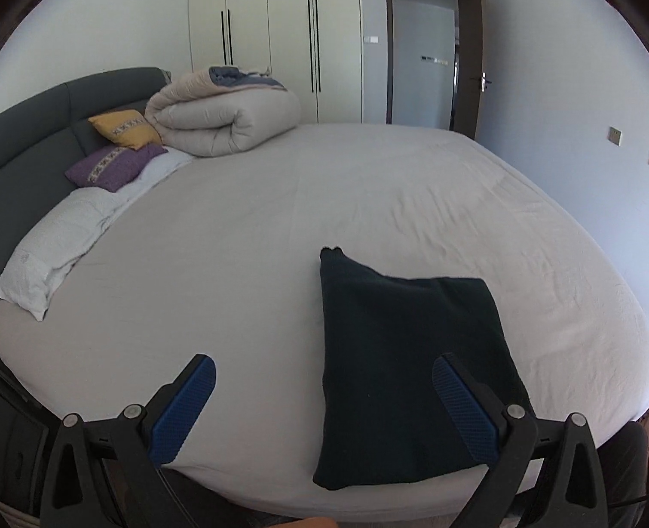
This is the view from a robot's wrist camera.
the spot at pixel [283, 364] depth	0.294 m
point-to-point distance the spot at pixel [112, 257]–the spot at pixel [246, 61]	2.544 m
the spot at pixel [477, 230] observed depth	0.499 m
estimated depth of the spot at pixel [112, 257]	0.503 m
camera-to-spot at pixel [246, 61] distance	2.011 m
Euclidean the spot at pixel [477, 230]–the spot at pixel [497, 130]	2.113 m
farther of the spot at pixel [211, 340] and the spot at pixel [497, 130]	The spot at pixel [497, 130]
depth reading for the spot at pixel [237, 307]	0.368 m
